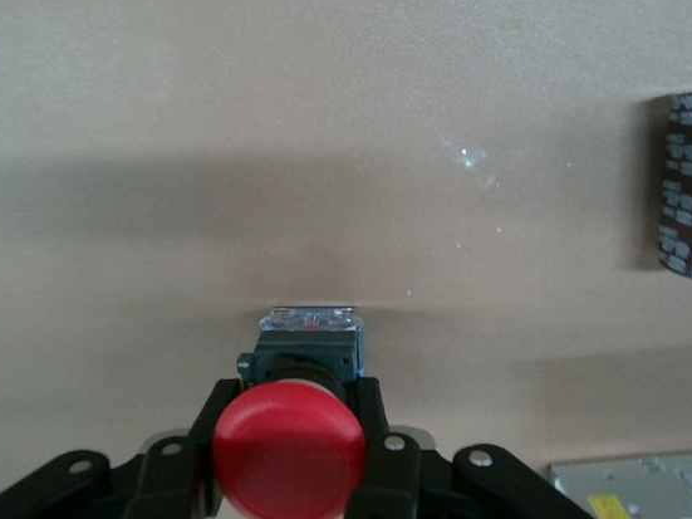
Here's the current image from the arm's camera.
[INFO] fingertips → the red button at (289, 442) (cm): 5
